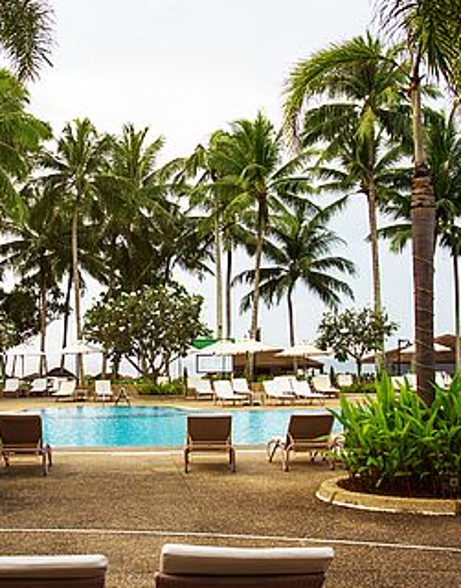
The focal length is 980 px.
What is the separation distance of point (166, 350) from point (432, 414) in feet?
82.8

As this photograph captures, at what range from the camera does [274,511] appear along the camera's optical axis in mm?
9289

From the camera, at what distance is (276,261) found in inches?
1809

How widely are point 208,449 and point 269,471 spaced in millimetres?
840

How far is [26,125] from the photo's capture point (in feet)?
107

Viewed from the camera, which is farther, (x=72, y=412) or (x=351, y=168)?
(x=351, y=168)

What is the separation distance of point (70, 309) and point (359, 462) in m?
42.2

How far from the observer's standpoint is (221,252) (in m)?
43.3

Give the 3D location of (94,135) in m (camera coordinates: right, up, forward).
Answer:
(-5.72, 6.69, 40.68)

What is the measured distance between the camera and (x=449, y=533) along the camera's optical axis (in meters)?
8.16

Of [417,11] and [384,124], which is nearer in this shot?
[417,11]

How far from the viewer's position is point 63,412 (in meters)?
27.9

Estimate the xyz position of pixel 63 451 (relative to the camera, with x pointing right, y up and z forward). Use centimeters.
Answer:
(-262, -246, 1530)

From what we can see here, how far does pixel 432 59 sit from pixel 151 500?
5116mm

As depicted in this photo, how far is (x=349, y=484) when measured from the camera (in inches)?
402

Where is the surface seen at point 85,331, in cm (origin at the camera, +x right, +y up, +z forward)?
(-533, -138, 3576)

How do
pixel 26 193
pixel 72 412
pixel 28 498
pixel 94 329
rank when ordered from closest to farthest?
pixel 28 498
pixel 72 412
pixel 94 329
pixel 26 193

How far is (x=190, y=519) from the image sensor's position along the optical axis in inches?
349

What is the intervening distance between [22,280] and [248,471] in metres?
37.4

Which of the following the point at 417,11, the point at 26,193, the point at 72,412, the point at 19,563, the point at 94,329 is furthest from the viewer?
the point at 26,193

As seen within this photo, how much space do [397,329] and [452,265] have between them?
7776mm

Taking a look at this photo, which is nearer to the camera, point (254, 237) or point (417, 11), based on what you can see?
point (417, 11)

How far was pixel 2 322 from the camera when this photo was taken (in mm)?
34149
